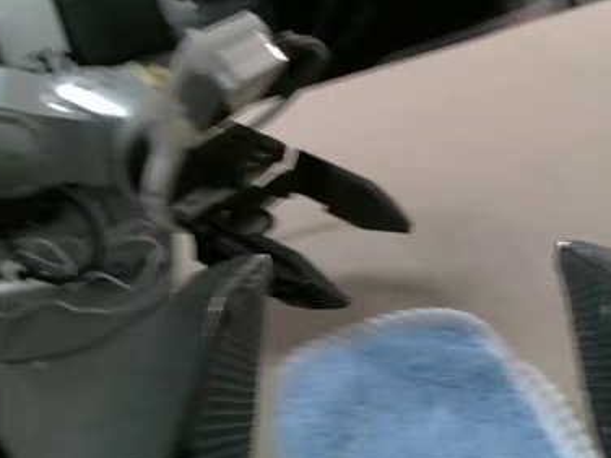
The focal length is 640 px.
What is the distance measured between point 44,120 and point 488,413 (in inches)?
10.04

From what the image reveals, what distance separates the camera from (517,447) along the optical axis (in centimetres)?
21.7

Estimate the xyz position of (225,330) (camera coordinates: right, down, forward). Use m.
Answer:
(-0.010, 0.012, 0.078)

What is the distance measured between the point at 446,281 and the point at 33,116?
8.95 inches

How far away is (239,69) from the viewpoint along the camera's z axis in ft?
0.903

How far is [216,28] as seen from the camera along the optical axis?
0.286 m

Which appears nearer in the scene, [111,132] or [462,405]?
[462,405]

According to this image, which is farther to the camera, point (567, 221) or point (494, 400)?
point (567, 221)

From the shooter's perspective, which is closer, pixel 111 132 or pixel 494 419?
pixel 494 419

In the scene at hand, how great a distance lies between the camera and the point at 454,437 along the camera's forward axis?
23.0 centimetres

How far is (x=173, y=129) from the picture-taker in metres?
0.295

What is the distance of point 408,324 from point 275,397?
0.067 metres

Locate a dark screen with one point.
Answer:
[111,13]

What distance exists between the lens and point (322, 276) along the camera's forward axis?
305 mm

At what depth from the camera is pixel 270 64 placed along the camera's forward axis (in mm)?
288

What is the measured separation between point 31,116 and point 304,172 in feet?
0.460

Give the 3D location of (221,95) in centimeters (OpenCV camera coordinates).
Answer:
(-3.5, -5.7, 27.5)

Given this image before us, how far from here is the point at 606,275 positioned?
0.083 meters
